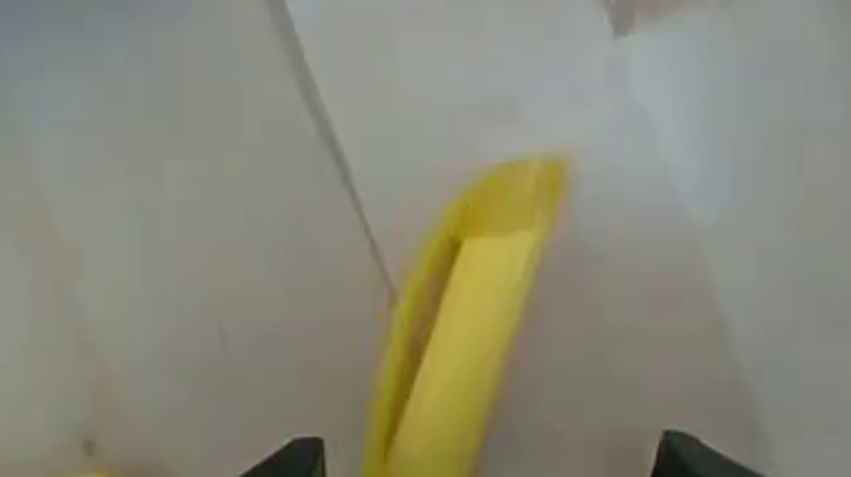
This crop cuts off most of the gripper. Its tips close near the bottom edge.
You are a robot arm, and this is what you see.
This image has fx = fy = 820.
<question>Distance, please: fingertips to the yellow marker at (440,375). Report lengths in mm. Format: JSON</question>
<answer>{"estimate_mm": 15}</answer>
